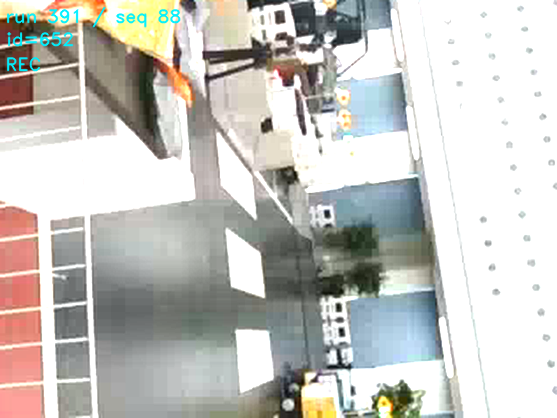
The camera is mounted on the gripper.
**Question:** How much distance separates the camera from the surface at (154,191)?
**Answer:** 92.2 inches.

